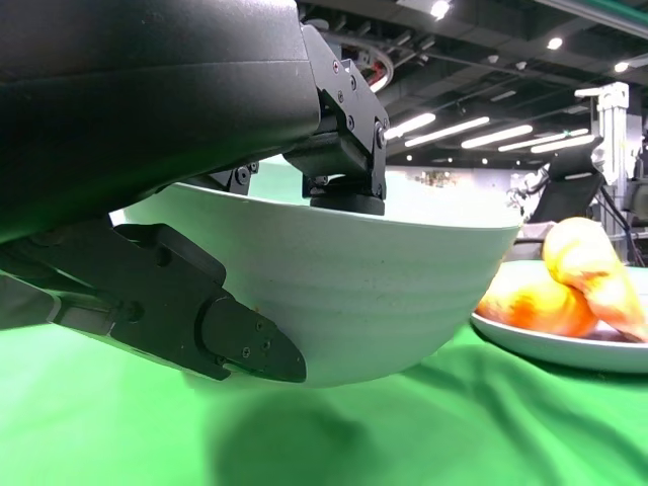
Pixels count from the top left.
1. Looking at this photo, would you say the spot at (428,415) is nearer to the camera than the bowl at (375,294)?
Nope
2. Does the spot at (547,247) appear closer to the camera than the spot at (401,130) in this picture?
Yep
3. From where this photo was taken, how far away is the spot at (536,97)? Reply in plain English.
Relative to the camera, the spot at (536,97) sits at a depth of 543.8 centimeters.
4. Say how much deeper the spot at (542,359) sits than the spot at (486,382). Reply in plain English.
The spot at (542,359) is more remote from the camera than the spot at (486,382) by 4.4 centimeters.
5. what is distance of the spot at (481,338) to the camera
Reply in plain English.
The depth at the spot at (481,338) is 32.8 centimeters.
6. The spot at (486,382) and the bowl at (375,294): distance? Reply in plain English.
The vector from the spot at (486,382) to the bowl at (375,294) has a length of 14.6 centimeters.
